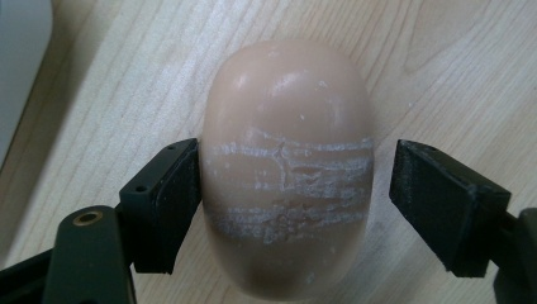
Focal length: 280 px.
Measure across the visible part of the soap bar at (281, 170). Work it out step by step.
Actual span ≈ 4.9 cm
Edge pixels: (202, 170), (372, 170)
Span in pixels = 372 − 202 = 170 px
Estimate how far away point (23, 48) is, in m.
0.080
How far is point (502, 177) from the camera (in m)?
0.116
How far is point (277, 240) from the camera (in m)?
0.076
